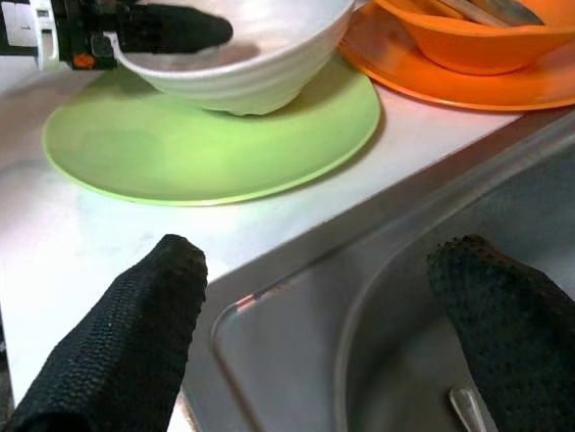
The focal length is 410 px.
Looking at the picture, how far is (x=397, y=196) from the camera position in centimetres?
23.8

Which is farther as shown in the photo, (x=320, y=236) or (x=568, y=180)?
(x=568, y=180)

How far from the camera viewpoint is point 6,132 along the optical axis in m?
0.320

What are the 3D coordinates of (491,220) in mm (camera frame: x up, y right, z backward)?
(-3, 131, -257)

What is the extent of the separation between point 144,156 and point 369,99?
154 millimetres

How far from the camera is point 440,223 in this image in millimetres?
232

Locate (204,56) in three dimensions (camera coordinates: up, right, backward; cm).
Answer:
(11.5, -6.0, -29.9)

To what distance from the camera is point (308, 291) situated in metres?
0.203

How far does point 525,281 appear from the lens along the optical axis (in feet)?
0.239

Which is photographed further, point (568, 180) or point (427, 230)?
point (568, 180)

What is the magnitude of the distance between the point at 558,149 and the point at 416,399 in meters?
0.182

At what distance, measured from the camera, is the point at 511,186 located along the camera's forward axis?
0.251 metres

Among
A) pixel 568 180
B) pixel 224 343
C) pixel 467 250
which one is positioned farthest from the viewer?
pixel 568 180

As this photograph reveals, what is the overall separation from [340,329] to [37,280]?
16.8 cm

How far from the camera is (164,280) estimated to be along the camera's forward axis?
7.9 cm

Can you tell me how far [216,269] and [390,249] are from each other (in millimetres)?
94

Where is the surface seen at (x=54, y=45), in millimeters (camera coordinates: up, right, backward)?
(101, -139, -247)

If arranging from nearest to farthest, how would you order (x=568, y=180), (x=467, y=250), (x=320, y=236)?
(x=467, y=250)
(x=320, y=236)
(x=568, y=180)

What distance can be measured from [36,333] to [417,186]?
8.70 inches

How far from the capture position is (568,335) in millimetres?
62

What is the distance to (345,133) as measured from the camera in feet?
0.847

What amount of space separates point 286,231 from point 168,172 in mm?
86

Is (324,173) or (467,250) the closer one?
(467,250)
